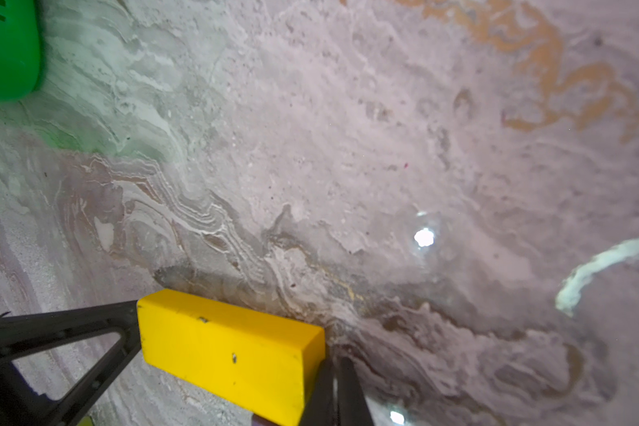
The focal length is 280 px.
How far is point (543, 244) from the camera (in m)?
0.067
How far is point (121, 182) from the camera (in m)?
0.146
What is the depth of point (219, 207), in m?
0.116
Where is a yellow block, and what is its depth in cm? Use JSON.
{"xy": [249, 354], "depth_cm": 9.6}
